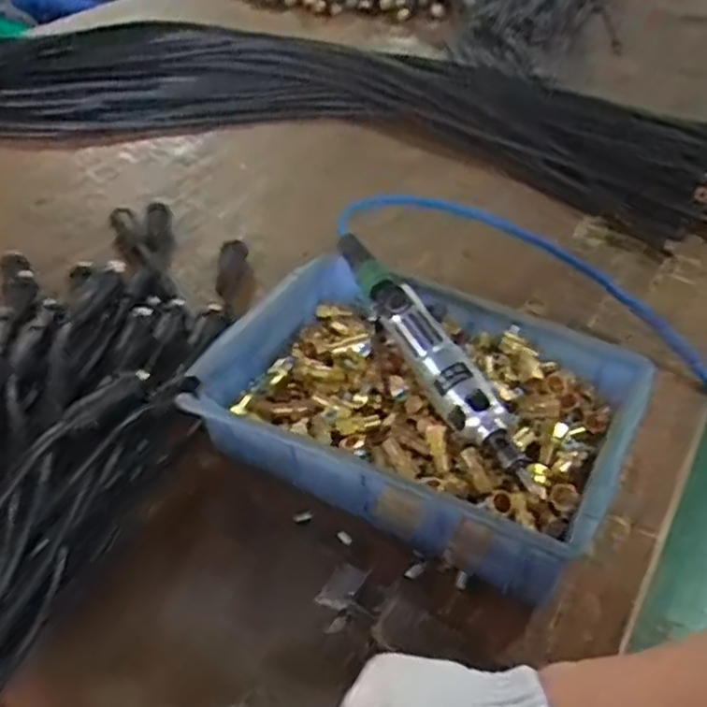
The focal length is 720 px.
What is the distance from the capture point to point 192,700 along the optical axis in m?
0.425

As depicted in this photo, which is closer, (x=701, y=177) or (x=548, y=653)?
(x=548, y=653)

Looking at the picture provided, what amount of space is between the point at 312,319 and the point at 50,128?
616mm

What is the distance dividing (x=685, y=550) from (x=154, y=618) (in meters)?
1.175

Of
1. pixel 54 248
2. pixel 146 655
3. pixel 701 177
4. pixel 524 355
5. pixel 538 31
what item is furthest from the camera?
pixel 538 31

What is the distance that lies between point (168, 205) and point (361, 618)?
552 millimetres

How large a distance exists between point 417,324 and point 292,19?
92.3 cm

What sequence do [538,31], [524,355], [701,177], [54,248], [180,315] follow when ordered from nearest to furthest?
[524,355], [180,315], [54,248], [701,177], [538,31]

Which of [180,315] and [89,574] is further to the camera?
[180,315]

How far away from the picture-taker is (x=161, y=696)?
42.8 centimetres

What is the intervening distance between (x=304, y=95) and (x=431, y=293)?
1.822 ft

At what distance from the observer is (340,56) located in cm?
102.8

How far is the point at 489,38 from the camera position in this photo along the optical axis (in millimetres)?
1324

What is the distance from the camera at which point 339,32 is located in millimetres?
1470

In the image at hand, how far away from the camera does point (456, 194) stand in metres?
1.023

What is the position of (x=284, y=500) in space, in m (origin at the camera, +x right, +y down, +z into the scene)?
(-0.051, 0.110, 0.542)

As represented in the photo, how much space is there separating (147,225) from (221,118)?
0.956 feet

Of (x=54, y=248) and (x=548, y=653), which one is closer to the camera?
(x=548, y=653)

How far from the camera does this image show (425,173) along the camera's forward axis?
101.9cm

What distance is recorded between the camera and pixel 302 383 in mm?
580

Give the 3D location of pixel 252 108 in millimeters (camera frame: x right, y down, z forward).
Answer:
(-147, -353, 1045)

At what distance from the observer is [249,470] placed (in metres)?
0.561

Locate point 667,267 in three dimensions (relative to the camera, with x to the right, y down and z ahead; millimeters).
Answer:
(339, -93, 782)
